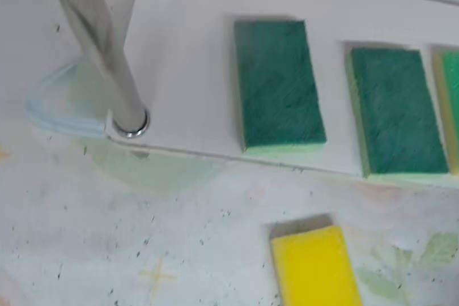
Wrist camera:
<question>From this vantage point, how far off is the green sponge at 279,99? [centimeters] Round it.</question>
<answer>About 33 cm</answer>
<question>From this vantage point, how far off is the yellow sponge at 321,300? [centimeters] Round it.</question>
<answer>About 34 cm</answer>
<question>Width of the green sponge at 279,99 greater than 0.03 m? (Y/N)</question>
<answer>Y</answer>
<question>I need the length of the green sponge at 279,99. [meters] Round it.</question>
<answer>About 0.12 m</answer>
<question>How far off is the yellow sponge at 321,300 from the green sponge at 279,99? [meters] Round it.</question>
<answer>About 0.17 m</answer>
